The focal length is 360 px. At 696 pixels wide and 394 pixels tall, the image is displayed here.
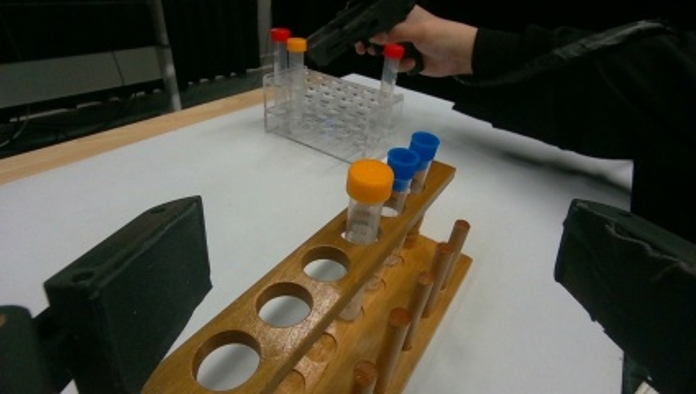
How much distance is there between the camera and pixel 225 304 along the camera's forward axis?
0.243m

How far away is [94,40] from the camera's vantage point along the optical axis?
1746 millimetres

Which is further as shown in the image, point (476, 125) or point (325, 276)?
point (476, 125)

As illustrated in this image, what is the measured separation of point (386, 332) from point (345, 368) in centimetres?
5.5

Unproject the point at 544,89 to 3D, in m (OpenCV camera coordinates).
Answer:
(0.215, -0.117, 0.384)

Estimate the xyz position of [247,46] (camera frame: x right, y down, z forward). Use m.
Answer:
(-0.718, -1.084, 2.558)

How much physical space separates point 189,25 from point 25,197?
223.8 cm

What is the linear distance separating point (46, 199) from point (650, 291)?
1.356ft

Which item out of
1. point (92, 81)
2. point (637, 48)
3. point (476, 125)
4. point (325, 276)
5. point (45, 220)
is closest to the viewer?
point (325, 276)

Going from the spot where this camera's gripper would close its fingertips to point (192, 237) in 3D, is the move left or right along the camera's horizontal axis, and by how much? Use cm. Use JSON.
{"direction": "left", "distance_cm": 4.5}

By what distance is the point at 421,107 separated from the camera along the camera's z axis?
60.7cm

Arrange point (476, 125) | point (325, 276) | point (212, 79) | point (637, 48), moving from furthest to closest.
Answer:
1. point (212, 79)
2. point (476, 125)
3. point (637, 48)
4. point (325, 276)

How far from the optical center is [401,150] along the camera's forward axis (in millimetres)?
187

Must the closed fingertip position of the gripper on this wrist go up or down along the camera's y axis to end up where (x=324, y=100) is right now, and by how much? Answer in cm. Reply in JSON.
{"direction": "up", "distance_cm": 11.4}

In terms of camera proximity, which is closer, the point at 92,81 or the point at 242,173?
the point at 242,173

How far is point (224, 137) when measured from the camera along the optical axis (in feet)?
1.478

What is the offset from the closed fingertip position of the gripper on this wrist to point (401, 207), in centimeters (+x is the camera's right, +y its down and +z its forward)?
(2.0, -0.1, 8.6)

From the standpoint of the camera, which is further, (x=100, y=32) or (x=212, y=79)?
(x=212, y=79)

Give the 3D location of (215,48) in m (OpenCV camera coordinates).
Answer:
(-0.875, -0.995, 2.371)

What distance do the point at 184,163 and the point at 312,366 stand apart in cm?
28.4

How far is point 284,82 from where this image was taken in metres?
0.426

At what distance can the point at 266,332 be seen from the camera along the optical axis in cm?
13.2

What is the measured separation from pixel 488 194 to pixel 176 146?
363 mm

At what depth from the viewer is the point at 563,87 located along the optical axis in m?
0.373

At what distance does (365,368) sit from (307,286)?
4.0 cm

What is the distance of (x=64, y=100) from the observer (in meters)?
1.826

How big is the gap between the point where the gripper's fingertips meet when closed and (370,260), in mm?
63
